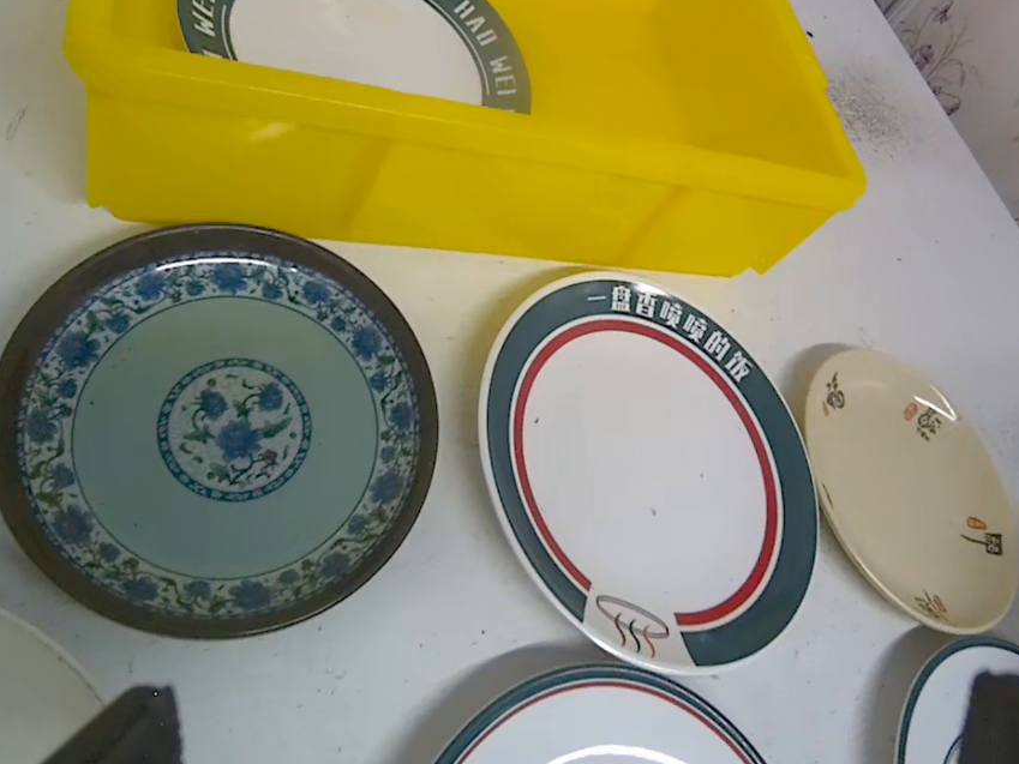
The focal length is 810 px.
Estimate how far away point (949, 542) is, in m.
0.457
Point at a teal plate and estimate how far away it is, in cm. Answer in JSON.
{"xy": [209, 428], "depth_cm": 29.8}
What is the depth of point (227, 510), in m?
0.287
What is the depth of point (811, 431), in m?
0.440
